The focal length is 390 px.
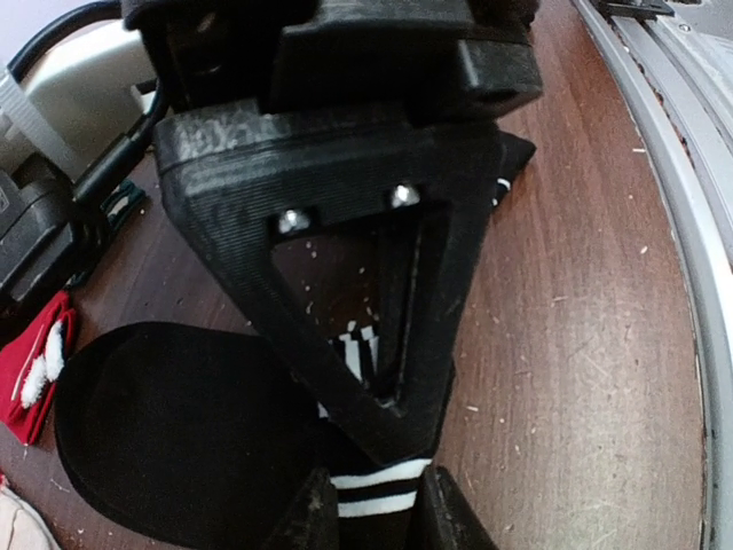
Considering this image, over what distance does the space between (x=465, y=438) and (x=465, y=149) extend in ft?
0.25

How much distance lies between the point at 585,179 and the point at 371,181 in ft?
0.38

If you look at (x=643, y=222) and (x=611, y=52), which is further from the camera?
(x=611, y=52)

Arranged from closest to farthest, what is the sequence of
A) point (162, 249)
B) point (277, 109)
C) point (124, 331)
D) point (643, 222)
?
point (277, 109) → point (643, 222) → point (124, 331) → point (162, 249)

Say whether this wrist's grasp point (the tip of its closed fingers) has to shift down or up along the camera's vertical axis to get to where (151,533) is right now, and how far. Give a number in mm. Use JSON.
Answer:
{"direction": "down", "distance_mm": 31}

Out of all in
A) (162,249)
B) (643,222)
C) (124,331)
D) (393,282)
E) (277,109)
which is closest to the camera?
(277,109)

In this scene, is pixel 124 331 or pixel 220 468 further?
pixel 124 331

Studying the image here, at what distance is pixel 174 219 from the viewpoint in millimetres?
55

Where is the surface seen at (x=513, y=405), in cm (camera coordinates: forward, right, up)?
(10.2, 3.9, -3.4)

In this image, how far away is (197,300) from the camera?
0.503 ft

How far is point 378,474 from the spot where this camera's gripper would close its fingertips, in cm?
0.3

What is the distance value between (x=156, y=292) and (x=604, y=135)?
22.3 cm

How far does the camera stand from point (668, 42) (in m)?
0.18

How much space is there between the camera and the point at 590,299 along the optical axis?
0.11 m

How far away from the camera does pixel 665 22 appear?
0.19 metres

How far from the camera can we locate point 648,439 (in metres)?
0.09

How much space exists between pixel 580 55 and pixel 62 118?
258 millimetres

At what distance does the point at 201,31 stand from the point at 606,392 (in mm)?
125

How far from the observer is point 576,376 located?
0.333ft

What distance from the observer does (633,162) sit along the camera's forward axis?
13.7 centimetres

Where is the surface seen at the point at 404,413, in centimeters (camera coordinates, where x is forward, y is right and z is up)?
(8.4, 0.6, -2.9)

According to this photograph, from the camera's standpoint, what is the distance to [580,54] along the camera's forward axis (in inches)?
7.45

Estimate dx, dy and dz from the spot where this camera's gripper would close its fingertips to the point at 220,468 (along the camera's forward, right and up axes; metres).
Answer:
(0.013, -0.051, -0.005)

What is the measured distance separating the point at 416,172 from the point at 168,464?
0.394ft

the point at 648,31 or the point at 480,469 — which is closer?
the point at 480,469

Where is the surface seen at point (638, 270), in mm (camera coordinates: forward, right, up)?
(112, 90, 5)

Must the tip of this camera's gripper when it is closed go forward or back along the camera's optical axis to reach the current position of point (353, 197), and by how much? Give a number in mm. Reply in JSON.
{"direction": "back", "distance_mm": 29}
